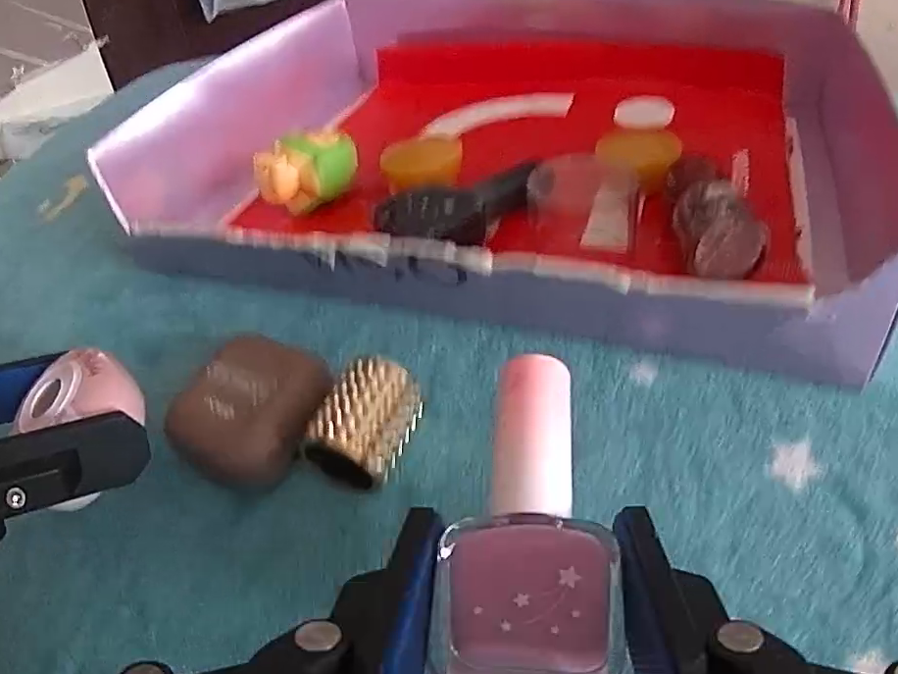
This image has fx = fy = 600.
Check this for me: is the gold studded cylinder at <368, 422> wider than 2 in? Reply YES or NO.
NO
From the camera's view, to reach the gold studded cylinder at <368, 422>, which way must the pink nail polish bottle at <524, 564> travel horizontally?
left
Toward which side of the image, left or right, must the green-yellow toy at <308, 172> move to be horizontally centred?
right
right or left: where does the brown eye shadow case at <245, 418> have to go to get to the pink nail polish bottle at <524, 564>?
right
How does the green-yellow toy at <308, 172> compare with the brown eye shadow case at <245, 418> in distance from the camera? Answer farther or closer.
farther
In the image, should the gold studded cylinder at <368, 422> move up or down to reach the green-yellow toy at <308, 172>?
up
